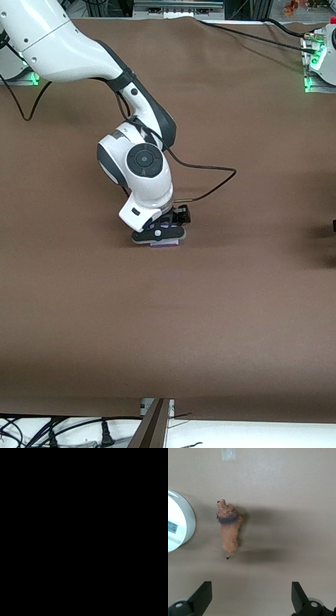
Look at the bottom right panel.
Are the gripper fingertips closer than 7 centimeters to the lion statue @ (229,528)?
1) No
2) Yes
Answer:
1
